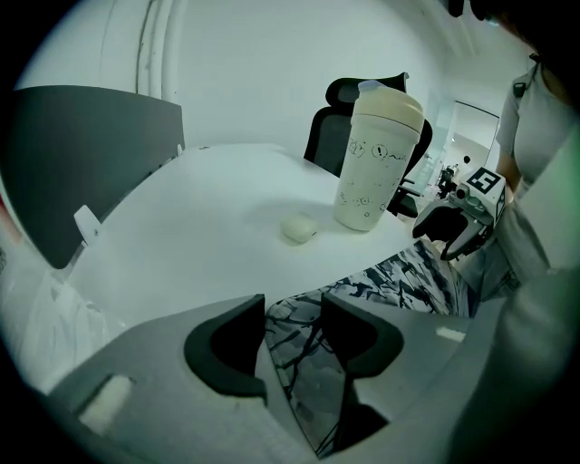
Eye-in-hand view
<question>what is distance of the surface at 276,333 to the camera
No need to be exact.</question>
<answer>About 9 cm.</answer>
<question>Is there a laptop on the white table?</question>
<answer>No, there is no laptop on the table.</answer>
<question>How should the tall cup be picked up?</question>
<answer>Grip its sides and keep it upright.</answer>
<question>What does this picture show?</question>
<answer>A wide-angle view from a gripper shows a white table with a pale lidded cup and a small rounded whitish object on it, with a black office chair behind and another gripper at the right.</answer>
<question>Who is nearer to the camera, the surface at 171,204 or the point located at 298,227?</question>
<answer>The point located at 298,227.</answer>
